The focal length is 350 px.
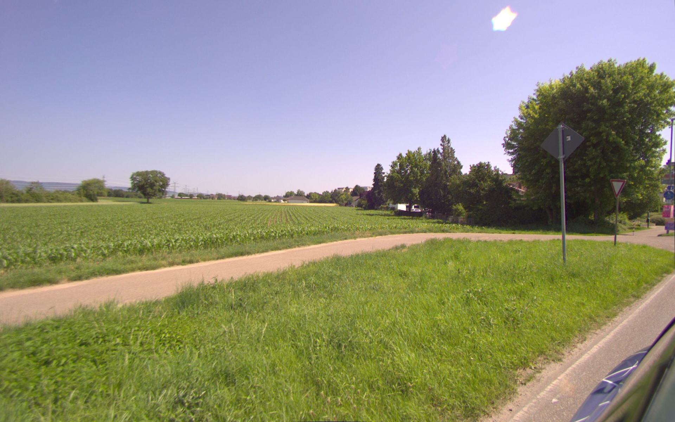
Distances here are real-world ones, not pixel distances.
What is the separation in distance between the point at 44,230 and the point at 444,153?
51.3m

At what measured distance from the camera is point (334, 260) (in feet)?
32.9

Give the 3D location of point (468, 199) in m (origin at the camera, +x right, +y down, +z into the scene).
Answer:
(17.12, -0.92, 43.99)

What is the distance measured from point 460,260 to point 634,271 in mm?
3682

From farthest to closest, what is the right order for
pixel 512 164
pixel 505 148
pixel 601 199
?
pixel 512 164, pixel 505 148, pixel 601 199

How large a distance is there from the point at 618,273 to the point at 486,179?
40.5 metres

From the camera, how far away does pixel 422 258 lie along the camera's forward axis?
10.1m

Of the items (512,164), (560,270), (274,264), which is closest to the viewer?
(560,270)

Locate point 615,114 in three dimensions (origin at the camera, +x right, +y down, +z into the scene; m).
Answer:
(21.76, -6.84, 26.94)

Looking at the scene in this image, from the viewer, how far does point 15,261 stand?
913cm

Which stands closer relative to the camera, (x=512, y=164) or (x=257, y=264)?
(x=257, y=264)

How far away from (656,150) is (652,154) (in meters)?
2.06

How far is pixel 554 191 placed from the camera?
33634 mm

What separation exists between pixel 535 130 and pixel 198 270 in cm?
3316

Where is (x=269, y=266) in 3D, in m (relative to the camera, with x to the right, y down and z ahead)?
(-1.88, 1.71, 10.35)

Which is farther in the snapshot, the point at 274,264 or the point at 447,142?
the point at 447,142

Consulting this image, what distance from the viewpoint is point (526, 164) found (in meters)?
34.5

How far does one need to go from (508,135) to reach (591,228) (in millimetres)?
11716

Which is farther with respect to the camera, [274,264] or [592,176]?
[592,176]

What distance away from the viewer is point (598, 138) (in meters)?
27.5

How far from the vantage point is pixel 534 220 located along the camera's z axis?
120ft

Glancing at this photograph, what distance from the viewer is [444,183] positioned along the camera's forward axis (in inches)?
2176

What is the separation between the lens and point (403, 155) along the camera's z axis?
2908 inches
